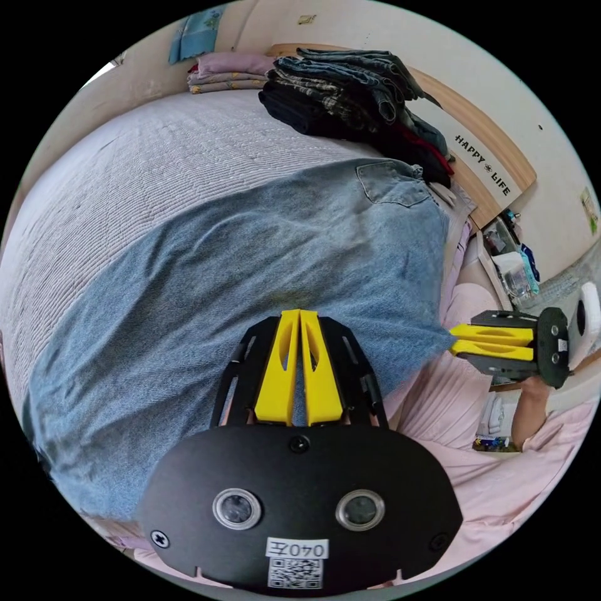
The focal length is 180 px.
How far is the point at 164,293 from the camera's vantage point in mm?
141

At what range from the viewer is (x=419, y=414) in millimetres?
275

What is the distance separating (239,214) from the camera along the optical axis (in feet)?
0.61

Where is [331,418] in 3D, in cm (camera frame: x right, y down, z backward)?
(1.1, 4.4, -6.0)

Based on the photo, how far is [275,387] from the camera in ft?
0.23

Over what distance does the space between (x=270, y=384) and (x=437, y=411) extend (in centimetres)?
35.7

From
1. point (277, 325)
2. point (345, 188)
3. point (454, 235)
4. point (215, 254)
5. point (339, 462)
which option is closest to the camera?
point (339, 462)

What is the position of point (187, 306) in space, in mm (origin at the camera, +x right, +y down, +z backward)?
(-108, 0, -143)

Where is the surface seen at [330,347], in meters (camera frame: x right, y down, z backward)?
(0.014, 0.022, -0.091)

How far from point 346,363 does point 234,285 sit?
12.7 cm

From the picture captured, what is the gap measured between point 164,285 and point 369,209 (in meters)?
0.29

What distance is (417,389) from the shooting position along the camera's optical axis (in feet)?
1.01

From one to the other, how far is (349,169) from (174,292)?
323mm

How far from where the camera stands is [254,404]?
0.209ft

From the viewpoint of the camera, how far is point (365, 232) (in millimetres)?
216

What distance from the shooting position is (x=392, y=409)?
0.19m

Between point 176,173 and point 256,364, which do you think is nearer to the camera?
point 256,364

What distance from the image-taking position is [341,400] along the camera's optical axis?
0.215 ft

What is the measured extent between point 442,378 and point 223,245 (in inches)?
16.52

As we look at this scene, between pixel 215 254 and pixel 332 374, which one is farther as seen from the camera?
pixel 215 254

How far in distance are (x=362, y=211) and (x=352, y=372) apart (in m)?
0.24

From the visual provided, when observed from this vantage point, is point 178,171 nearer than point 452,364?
Yes

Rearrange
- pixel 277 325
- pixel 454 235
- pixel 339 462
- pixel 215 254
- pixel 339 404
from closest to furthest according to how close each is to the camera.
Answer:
pixel 339 462
pixel 339 404
pixel 277 325
pixel 215 254
pixel 454 235
